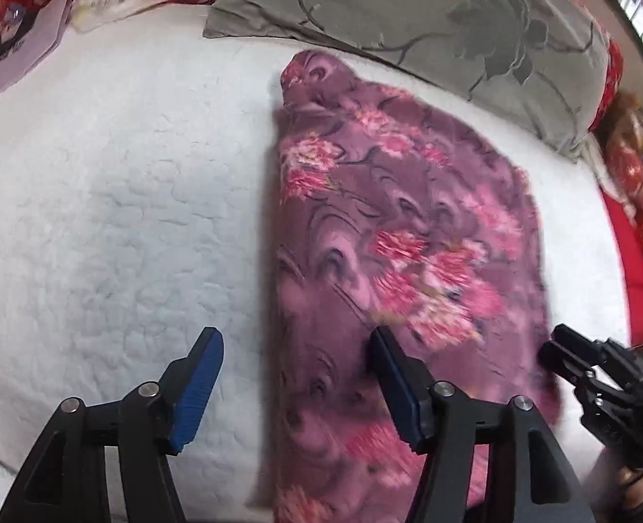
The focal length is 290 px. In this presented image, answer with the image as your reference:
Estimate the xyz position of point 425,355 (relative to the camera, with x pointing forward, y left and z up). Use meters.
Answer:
(0.123, -0.049, -0.043)

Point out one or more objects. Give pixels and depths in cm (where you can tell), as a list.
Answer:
- white fleecy bed cover [89,231]: 12.1 cm
- white printed paper [17,48]

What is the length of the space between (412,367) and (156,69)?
0.286 metres

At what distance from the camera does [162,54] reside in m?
0.193

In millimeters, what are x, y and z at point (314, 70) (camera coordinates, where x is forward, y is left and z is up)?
(171, 3, 134)

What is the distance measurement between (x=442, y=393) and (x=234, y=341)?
3.60 inches

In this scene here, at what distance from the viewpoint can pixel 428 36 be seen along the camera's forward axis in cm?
24.7

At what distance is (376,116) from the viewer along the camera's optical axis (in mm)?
173

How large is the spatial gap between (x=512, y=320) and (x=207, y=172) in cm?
21.0

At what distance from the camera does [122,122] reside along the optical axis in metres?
0.153

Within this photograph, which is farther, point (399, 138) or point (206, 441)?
point (399, 138)

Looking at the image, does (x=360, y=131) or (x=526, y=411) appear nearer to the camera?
(x=526, y=411)

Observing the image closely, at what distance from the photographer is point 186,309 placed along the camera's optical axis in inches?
4.87

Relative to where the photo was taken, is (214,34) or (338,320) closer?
(338,320)

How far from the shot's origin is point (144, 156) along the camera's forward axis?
0.147 m

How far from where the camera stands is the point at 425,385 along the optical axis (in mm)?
80

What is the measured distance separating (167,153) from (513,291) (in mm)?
243

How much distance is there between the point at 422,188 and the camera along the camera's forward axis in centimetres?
16.0
